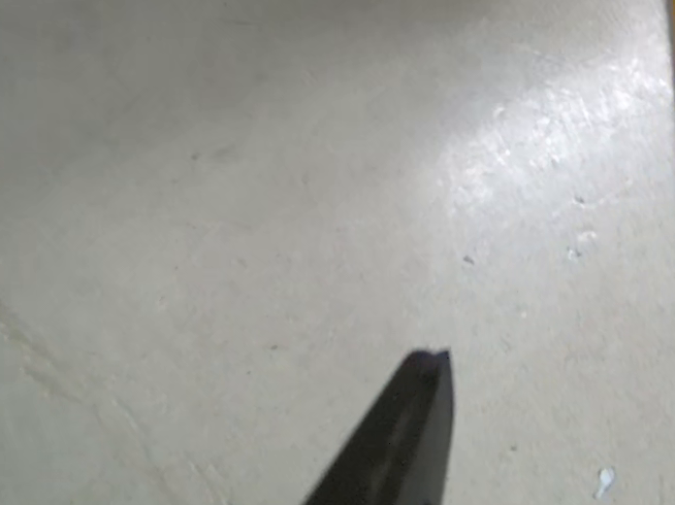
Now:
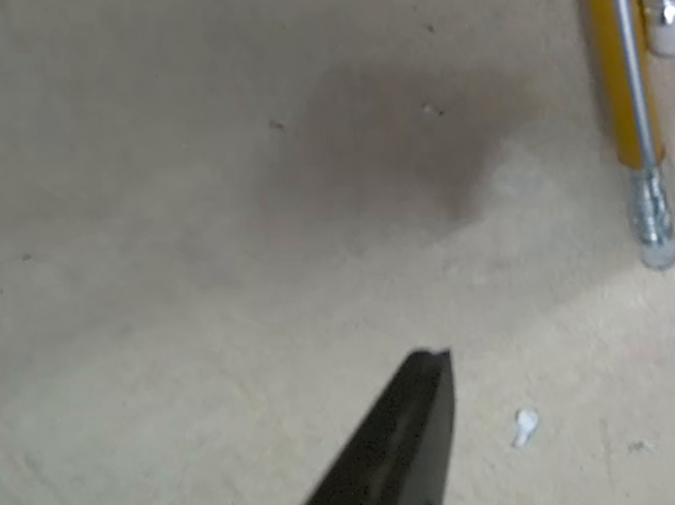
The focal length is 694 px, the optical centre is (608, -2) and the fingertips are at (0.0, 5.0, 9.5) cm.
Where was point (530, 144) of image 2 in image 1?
[636, 276]
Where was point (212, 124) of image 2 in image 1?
[428, 257]
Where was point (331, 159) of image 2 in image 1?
[501, 280]
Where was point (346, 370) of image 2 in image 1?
[483, 436]
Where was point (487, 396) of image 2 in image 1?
[581, 457]
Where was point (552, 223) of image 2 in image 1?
[643, 331]
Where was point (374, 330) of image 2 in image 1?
[507, 406]
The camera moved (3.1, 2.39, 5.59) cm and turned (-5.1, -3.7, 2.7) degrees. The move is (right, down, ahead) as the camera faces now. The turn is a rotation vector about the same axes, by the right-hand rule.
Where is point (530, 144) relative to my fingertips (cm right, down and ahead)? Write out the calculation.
Match in image 1: (636, 276)
Lens distortion: small
With the camera's turn undone = (636, 276) rotated by (5.1, 3.7, -2.7) degrees = (691, 205)
Shift in x = 691 - 530 = 161 px
Pixels from centre = 691 - 608 = 83 px
Depth = (focal length * move right - pixels from centre * move ahead) / shift = (694 * 3.1 - 83 * 5.59) / 161 = (2151.4 - 463.97) / 161 = 1687.43 / 161 = 10.5 cm
Right of the camera = (x - centre x) * depth / focal length = (530 - 608) * 10.5 / 694 = -1.2 cm
Down from the camera = (y - centre y) * depth / focal length = (144 - (-2)) * 10.5 / 694 = 2.2 cm
From the fingertips = (right, down, depth) - fingertips = (-1.2, 2.2, 10.5) - (0.0, 5.0, 9.5) = (-1.2, -2.8, 1.0) cm
Would the fingertips close on that exact spot? no
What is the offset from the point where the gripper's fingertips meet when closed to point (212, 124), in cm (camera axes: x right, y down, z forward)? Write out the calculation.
Match in image 1: (428, 257)
Lens distortion: small
With the camera's turn undone = (428, 257) rotated by (5.1, 3.7, -2.7) degrees = (490, 192)
Shift in x = 490 - 212 = 278 px
Pixels from centre = 490 - 608 = -118 px
Depth = (focal length * move right - pixels from centre * move ahead) / shift = (694 * 3.1 - (-118) * 5.59) / 278 = (2151.4 - (-659.62)) / 278 = 2811.02 / 278 = 10.1 cm
Right of the camera = (x - centre x) * depth / focal length = (212 - 608) * 10.1 / 694 = -5.8 cm
Down from the camera = (y - centre y) * depth / focal length = (124 - (-2)) * 10.1 / 694 = 1.8 cm
From the fingertips = (right, down, depth) - fingertips = (-5.8, 1.8, 10.1) - (0.0, 5.0, 9.5) = (-5.8, -3.2, 0.6) cm
Would the fingertips close on that exact spot? no
